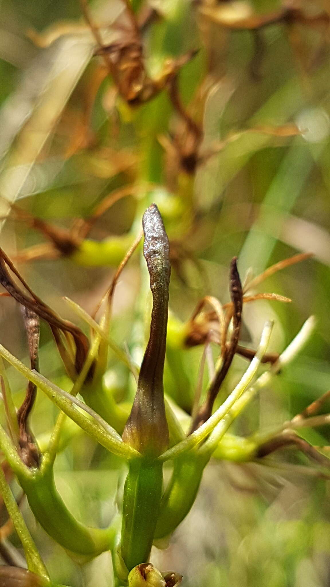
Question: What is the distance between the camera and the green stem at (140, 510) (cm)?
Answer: 5.6 centimetres

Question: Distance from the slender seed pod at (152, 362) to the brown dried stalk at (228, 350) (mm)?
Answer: 9 millimetres

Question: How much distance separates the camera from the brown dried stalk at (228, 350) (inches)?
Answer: 2.5 inches

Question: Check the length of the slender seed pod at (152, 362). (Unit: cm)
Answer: 1.6 centimetres

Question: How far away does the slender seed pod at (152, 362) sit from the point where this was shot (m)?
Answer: 0.055 metres

